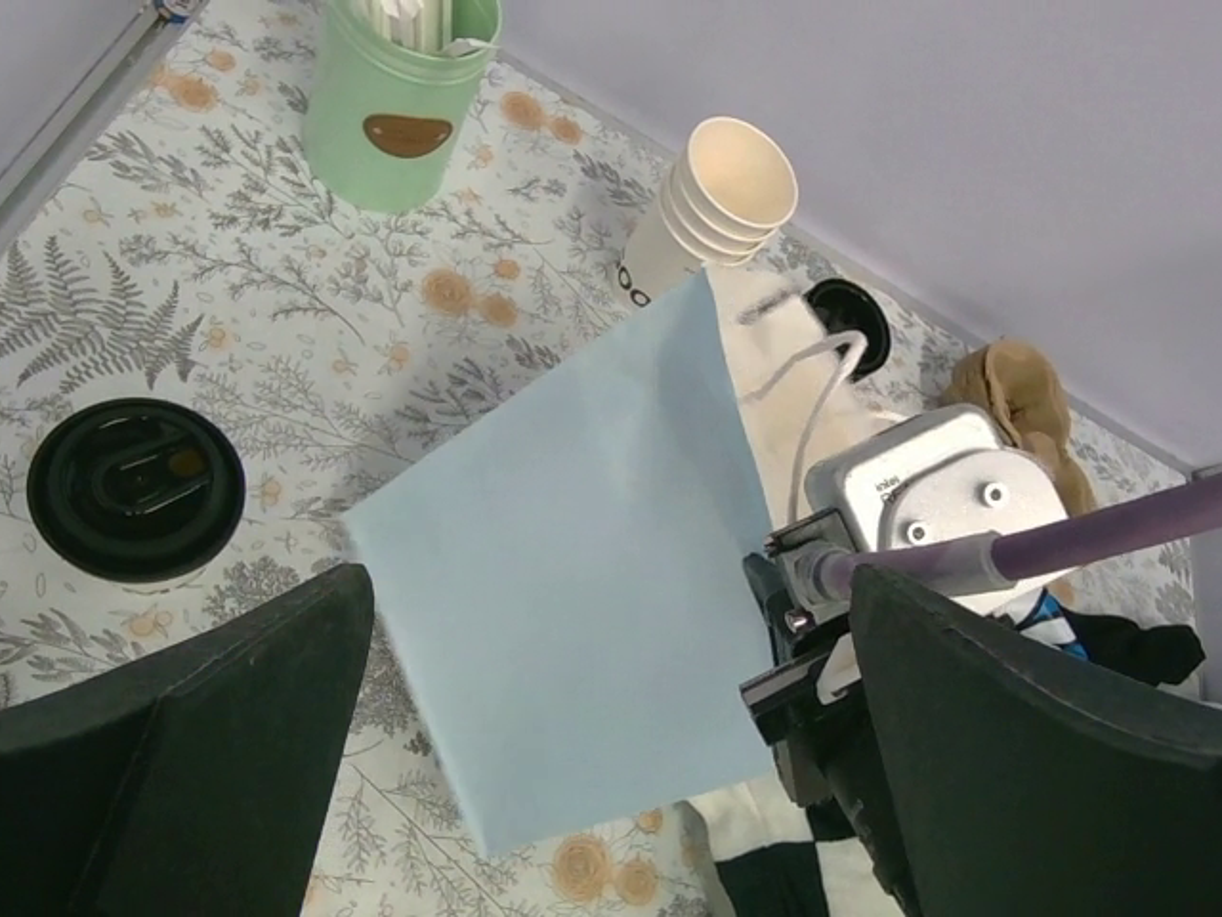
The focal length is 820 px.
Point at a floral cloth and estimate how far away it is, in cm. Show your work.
Pixel: (199, 287)
Opposite edges: (5, 258), (339, 532)
Apparent span = √((339 − 5)² + (532 − 258)²) = 432 px
True span ≈ 25.8 cm
Distance = focal length × true span ÷ apparent span = 820 × 25.8 ÷ 432 = 49.0 cm
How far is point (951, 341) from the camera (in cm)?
86.3
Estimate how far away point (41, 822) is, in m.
0.064
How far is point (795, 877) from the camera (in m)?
0.488
